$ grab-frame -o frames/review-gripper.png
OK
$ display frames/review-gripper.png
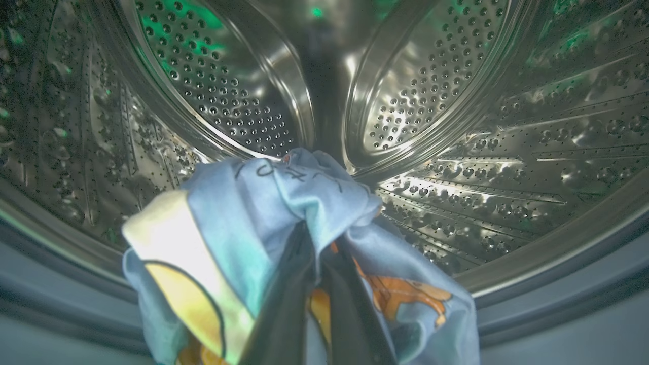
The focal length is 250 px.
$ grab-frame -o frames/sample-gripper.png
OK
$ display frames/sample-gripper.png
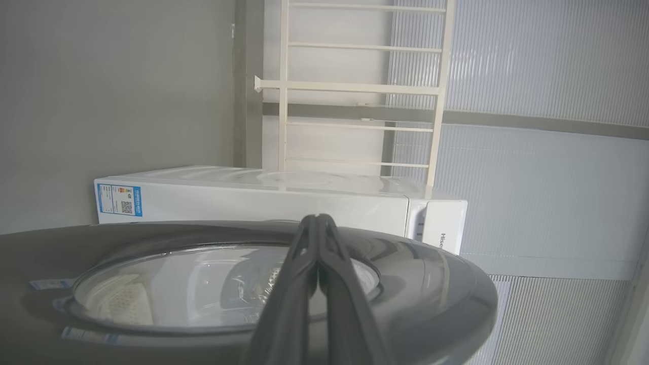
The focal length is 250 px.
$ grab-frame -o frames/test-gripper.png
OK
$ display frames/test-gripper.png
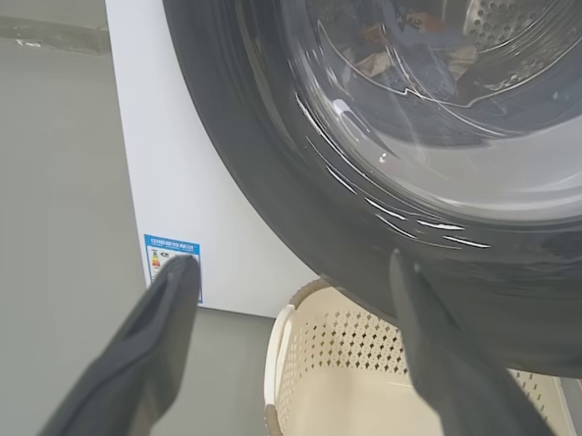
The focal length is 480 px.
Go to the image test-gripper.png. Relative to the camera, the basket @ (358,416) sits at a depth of 56 centimeters.
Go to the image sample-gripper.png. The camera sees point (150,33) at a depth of 65 centimeters.
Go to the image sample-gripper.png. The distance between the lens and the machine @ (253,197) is 49 centimeters.
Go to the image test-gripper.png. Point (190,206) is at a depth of 52 centimeters.
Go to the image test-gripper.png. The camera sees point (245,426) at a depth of 53 centimeters.
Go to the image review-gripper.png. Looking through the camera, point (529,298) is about 13 centimeters away.
